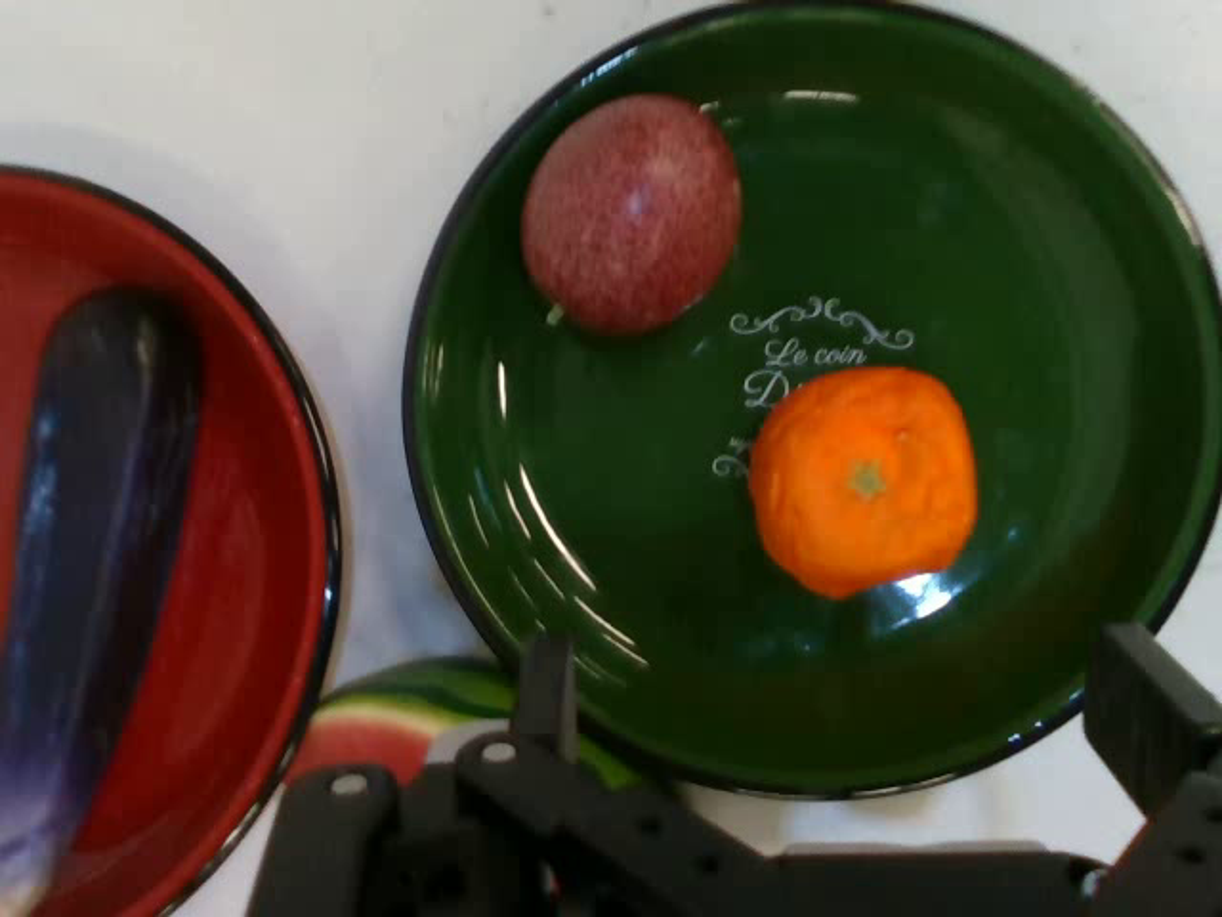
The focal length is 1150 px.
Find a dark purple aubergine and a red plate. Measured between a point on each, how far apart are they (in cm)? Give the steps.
Dark purple aubergine: pixel (98, 535), depth ~ 32.5 cm
Red plate: pixel (249, 631), depth ~ 35.4 cm
Gap across the image ~ 4.5 cm
Depth gap = 35.4 - 32.5 = 2.9 cm
Distance = sqrt(gap across the image**2 + depth gap**2) = sqrt(4.5**2 + 2.9**2) = 5.4 cm
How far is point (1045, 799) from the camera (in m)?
0.329
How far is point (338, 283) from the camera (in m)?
0.369
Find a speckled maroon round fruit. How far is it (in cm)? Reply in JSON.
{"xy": [634, 213], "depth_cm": 29.6}
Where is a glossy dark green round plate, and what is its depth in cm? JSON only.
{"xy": [575, 556], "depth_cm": 34.7}
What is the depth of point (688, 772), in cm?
31.4
